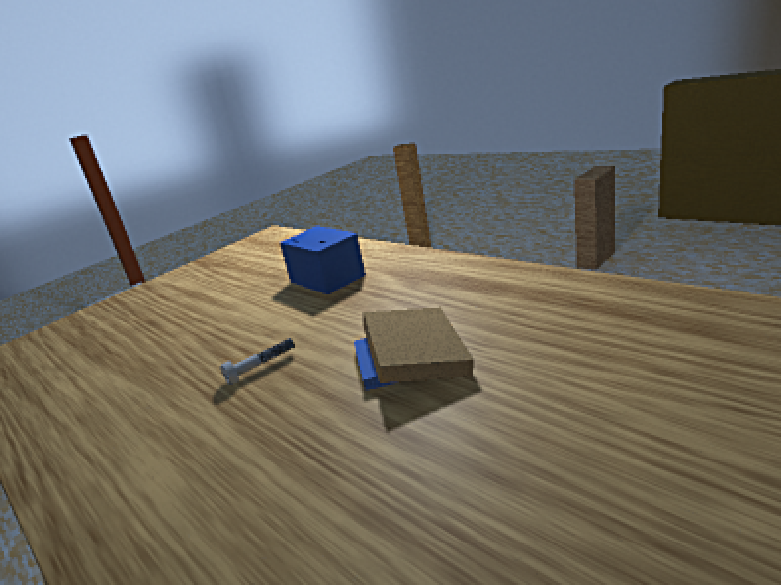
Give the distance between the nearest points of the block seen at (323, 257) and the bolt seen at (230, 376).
0.17 metres
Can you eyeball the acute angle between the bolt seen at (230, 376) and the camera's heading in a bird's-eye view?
57 degrees
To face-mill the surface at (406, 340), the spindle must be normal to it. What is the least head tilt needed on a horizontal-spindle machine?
79 degrees
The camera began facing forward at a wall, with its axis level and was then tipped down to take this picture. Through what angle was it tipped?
25 degrees
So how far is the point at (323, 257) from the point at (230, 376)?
0.28 metres
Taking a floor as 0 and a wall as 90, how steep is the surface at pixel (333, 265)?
89 degrees
